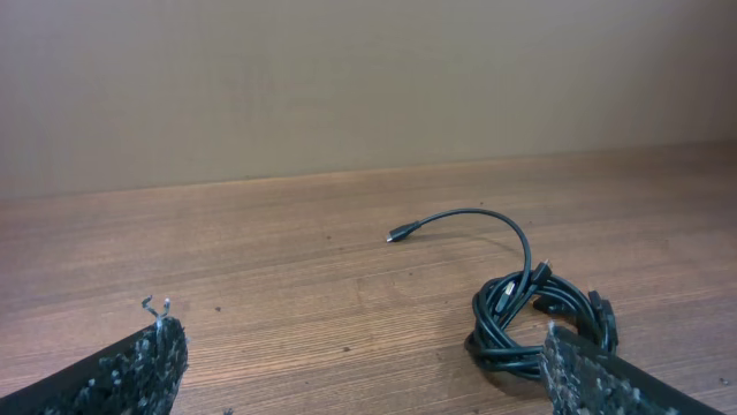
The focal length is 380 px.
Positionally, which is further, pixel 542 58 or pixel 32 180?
pixel 542 58

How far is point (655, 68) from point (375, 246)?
64.7 cm

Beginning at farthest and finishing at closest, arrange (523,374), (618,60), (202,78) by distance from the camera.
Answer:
1. (618,60)
2. (202,78)
3. (523,374)

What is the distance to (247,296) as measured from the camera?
1.199 ft

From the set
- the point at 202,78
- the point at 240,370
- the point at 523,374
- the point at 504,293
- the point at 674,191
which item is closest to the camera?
the point at 523,374

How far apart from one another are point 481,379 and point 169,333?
0.26 metres

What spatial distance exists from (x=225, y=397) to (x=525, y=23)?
645 mm

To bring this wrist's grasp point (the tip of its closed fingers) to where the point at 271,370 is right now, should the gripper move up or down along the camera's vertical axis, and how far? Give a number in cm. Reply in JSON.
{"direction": "down", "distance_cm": 9.3}

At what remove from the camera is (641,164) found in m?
0.68

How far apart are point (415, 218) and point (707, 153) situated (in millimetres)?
657

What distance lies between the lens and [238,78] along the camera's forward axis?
53.9 centimetres

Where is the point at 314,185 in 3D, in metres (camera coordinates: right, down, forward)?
(-0.086, -0.037, 0.589)

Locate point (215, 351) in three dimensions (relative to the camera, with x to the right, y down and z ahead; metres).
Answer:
(-0.127, 0.118, 0.308)

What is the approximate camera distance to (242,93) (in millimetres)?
550

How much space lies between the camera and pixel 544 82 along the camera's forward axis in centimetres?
64.5

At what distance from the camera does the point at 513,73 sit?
24.67 inches

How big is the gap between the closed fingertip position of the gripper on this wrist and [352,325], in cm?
25.0

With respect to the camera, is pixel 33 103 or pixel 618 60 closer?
pixel 33 103

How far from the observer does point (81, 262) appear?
1.349 ft

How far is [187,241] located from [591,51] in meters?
0.70

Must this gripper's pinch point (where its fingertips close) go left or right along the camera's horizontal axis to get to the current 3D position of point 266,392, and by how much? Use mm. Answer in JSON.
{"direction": "left", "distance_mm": 75}

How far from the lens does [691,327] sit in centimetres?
33.4

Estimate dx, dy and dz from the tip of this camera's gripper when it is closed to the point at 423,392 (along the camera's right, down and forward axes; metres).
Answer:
(0.041, 0.103, 0.182)

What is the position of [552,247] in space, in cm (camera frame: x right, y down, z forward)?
(21.8, 4.6, 44.4)

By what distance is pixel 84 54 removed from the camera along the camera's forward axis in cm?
48.4

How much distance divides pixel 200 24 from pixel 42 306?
0.38 meters

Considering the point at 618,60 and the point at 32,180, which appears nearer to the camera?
the point at 32,180
